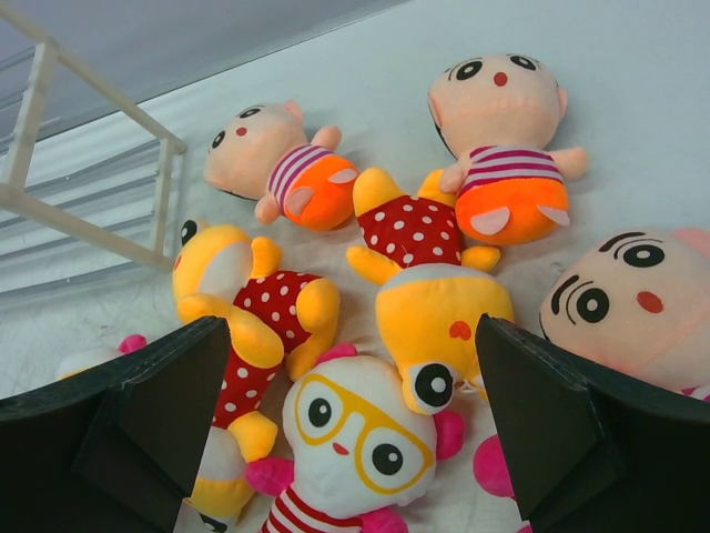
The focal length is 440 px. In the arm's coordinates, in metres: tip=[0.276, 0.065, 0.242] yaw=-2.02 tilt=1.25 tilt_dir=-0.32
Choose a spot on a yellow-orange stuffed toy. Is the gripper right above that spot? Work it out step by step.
Yellow-orange stuffed toy: at (435, 294)
Going straight down, the gripper lands at: (443, 373)
Gap right in the picture ~ 0.001 m
Gap up in the picture ~ 0.053 m
Picture right, in the arm's axes = (cos(yaw), sin(yaw)) = (cos(-2.02), sin(-2.02)) = (-0.434, -0.901)
Picture up, in the arm's axes = (-sin(yaw), cos(yaw)) = (0.901, -0.434)
Move = gap right * picture right + gap up * picture up = 0.001 * (-0.434, -0.901) + 0.053 * (0.901, -0.434) = (0.047, -0.024) m
New position = tip + move = (0.276, 0.065) + (0.047, -0.024) = (0.323, 0.041) m
Distance to move = sqrt(0.047**2 + (-0.024)**2) = 0.053 m
Lined up (within 0.02 m)? 0.053 >= 0.02, so no
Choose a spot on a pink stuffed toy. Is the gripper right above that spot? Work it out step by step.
Pink stuffed toy: at (366, 452)
Going straight down, the gripper lands at: (443, 373)
Gap right in the picture ~ -0.054 m
Gap up in the picture ~ -0.049 m
Picture right, in the arm's axes = (cos(yaw), sin(yaw)) = (cos(-2.02), sin(-2.02)) = (-0.434, -0.901)
Picture up, in the arm's axes = (-sin(yaw), cos(yaw)) = (0.901, -0.434)
Move = gap right * picture right + gap up * picture up = -0.054 * (-0.434, -0.901) + (-0.049) * (0.901, -0.434) = (-0.021, 0.070) m
New position = tip + move = (0.276, 0.065) + (-0.021, 0.070) = (0.255, 0.135) m
Distance to move = sqrt((-0.021)**2 + 0.070**2) = 0.073 m
Lined up (within 0.02 m)? 0.073 >= 0.02, so no
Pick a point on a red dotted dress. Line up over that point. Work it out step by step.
Red dotted dress: at (413, 230)
Going straight down, the gripper lands at: (443, 373)
Gap right in the picture ~ -0.018 m
Gap up in the picture ~ 0.117 m
Picture right, in the arm's axes = (cos(yaw), sin(yaw)) = (cos(-2.02), sin(-2.02)) = (-0.434, -0.901)
Picture up, in the arm's axes = (-sin(yaw), cos(yaw)) = (0.901, -0.434)
Move = gap right * picture right + gap up * picture up = -0.018 * (-0.434, -0.901) + 0.117 * (0.901, -0.434) = (0.113, -0.035) m
New position = tip + move = (0.276, 0.065) + (0.113, -0.035) = (0.389, 0.030) m
Distance to move = sqrt(0.113**2 + (-0.035)**2) = 0.118 m
Lined up to begin with (within 0.02 m)? 0.118 >= 0.02, so no
